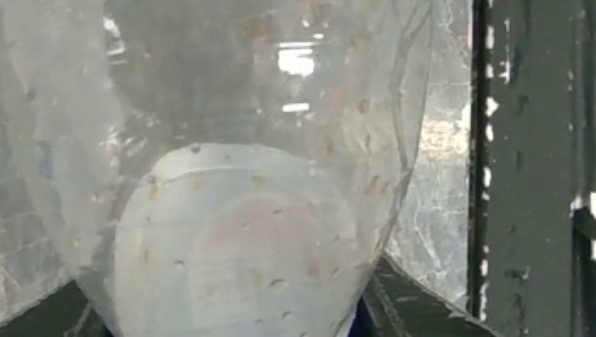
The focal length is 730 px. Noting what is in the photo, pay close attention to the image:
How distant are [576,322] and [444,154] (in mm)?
92

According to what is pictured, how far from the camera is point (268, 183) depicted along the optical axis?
0.07 metres

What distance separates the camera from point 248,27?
0.08 m

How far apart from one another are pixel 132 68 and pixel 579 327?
0.30m

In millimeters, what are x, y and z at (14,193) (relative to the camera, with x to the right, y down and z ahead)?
(-134, 12, 336)

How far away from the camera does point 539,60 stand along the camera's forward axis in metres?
0.35

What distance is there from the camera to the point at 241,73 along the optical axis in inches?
2.96

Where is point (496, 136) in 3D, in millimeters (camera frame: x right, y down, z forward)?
(91, -15, 343)

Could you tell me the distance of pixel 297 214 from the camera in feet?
0.25

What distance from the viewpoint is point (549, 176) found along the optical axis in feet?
1.12

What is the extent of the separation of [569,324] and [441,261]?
61 mm

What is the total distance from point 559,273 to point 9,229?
25.1 cm

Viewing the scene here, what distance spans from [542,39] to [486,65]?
2.9 centimetres

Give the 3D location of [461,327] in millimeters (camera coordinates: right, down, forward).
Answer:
(20, 20, 95)

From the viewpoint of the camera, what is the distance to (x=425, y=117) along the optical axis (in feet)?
1.13

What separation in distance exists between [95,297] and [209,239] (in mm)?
32

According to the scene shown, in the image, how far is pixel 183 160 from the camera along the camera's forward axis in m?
0.07

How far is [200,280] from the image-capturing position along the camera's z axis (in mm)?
76
